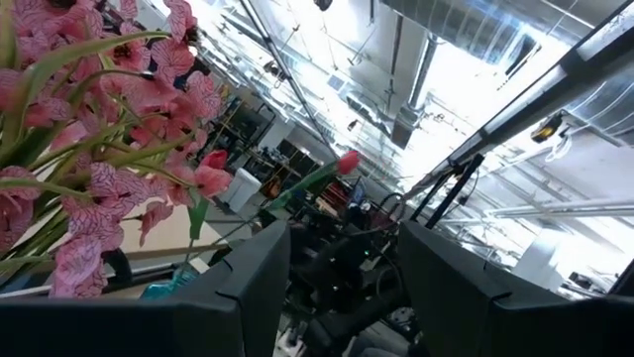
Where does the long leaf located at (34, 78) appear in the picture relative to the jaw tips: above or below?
In the picture, the long leaf located at (34, 78) is above the jaw tips.
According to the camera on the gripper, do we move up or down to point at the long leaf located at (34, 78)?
Direction: up.
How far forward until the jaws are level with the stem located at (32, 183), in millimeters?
Close to 41mm.
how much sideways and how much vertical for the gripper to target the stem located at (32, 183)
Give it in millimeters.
Roughly 144mm left and 4mm up.
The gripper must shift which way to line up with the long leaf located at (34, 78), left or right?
For the long leaf located at (34, 78), it's left.
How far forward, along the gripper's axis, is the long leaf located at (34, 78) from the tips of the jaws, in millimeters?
Close to 54mm.
